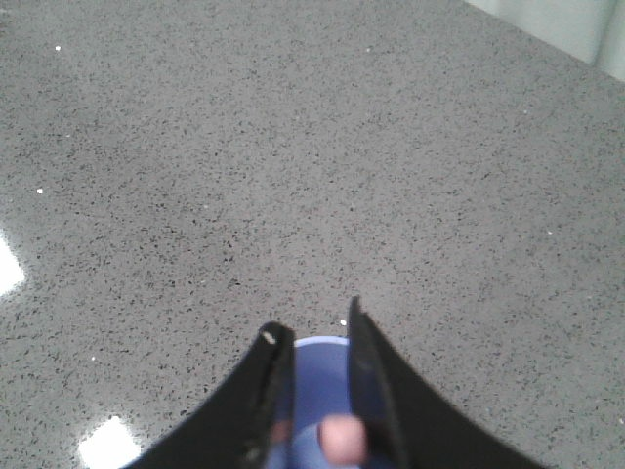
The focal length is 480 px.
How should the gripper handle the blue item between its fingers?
Close gently on its sides and keep it steady so it doesn't slip or tip.

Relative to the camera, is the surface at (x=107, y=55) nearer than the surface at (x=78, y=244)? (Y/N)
N

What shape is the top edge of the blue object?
Rounded, curved

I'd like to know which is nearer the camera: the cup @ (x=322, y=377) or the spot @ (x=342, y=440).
spot @ (x=342, y=440)

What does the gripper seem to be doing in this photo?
Grasping a blue object

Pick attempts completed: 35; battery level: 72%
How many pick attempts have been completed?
35 attempts

